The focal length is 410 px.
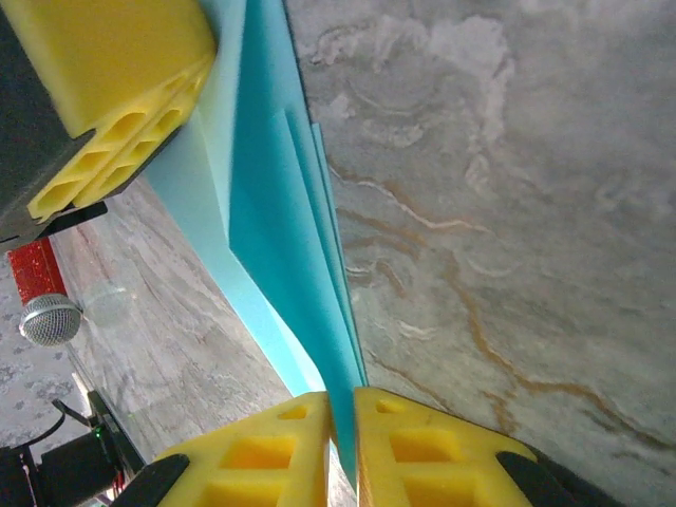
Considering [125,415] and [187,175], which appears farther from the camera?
[125,415]

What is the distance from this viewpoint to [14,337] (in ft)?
2.003

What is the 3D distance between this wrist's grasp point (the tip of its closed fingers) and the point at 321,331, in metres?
0.019

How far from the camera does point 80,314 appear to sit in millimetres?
421

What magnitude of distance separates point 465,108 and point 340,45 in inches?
1.14

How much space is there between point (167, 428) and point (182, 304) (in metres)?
0.127

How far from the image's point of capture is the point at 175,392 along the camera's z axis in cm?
22.2

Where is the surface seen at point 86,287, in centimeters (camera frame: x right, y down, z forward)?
(-22.6, 3.0, 36.4)

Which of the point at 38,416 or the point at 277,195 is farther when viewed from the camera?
the point at 38,416

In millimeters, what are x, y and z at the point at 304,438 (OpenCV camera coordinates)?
(-6, 31, 69)

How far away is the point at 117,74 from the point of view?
0.084 m

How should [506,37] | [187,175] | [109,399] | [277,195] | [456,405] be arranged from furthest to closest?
[109,399], [187,175], [277,195], [456,405], [506,37]

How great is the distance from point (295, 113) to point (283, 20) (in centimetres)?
1.8

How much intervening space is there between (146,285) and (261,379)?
11.1 cm

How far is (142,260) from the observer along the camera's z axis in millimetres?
209

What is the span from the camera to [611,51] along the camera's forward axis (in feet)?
0.150

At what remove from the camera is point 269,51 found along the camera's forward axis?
0.088 meters

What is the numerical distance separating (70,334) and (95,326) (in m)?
0.056

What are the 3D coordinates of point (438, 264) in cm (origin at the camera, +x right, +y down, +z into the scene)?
(1.7, 0.2, 7.1)

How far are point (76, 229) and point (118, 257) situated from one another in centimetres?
12.0

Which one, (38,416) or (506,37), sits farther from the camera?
(38,416)

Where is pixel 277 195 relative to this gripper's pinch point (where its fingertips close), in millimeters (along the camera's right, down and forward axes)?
(-16, -49, 6)

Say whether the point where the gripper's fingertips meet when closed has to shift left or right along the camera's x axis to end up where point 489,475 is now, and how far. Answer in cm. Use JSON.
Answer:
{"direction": "right", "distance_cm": 2.0}

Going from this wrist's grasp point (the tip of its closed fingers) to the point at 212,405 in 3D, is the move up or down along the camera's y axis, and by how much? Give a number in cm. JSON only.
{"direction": "down", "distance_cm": 3.1}

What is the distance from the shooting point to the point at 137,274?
221 millimetres

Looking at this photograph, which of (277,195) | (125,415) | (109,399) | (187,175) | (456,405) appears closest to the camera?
(456,405)

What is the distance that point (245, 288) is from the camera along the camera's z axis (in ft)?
0.415
